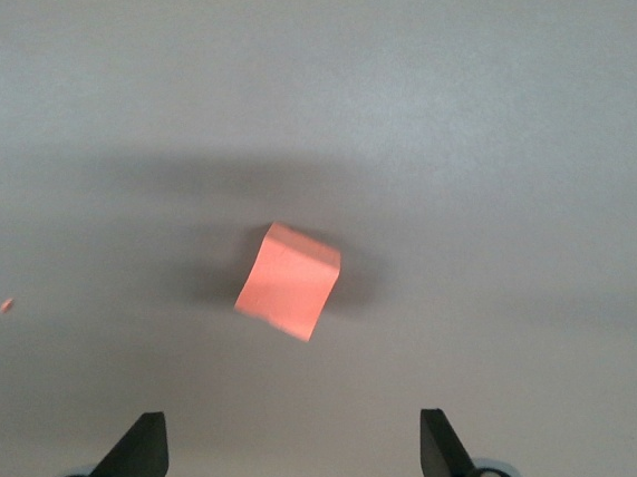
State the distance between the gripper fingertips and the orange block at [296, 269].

0.163 meters

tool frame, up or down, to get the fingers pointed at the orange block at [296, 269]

up

